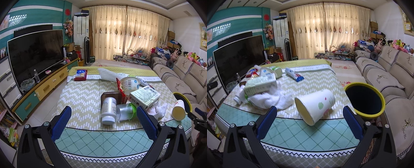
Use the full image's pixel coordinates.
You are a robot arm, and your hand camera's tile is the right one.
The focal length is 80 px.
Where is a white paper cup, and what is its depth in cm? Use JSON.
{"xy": [314, 105], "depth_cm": 16.5}
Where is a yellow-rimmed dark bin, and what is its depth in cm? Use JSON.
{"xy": [364, 100], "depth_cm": 39.2}
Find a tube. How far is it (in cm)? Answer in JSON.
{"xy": [295, 75], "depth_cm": 37.0}
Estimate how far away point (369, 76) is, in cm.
106.7
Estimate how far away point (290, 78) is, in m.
0.387
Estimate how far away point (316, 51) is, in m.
2.847
